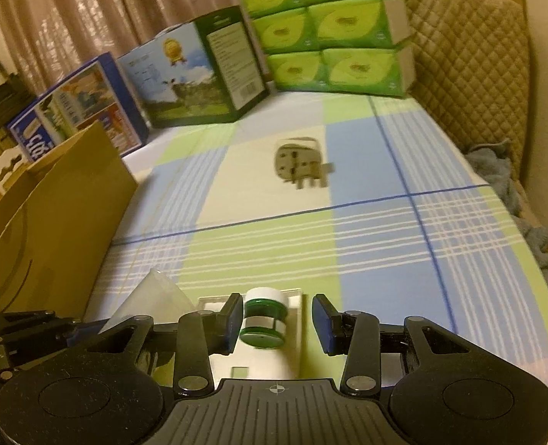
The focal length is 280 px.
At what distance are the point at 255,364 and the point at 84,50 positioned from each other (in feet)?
6.088

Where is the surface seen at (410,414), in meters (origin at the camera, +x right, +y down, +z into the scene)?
(0.028, 0.039, 0.044)

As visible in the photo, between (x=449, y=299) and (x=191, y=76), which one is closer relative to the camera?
(x=449, y=299)

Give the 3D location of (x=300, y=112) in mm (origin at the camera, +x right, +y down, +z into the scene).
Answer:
(43, -176, 437)

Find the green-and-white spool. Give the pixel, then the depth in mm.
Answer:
[263, 317], 141 mm

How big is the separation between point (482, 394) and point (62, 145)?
0.521 meters

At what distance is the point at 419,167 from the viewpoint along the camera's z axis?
0.895 feet

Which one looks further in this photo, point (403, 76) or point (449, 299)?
point (403, 76)

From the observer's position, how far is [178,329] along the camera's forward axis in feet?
0.270

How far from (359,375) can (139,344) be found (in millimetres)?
59

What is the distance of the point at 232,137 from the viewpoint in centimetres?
44.1

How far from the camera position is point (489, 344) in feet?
0.441

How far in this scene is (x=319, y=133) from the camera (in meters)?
0.374

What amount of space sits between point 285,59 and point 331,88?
0.340 feet

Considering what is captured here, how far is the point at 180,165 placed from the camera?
42.8 centimetres

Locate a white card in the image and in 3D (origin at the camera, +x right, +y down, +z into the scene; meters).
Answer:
(295, 354), at (0.014, 0.088, 0.178)

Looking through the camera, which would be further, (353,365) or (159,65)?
(159,65)

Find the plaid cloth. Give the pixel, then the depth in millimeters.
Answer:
(373, 243), 224 millimeters

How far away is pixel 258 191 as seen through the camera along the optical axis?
0.320 meters

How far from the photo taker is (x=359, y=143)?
0.332 metres
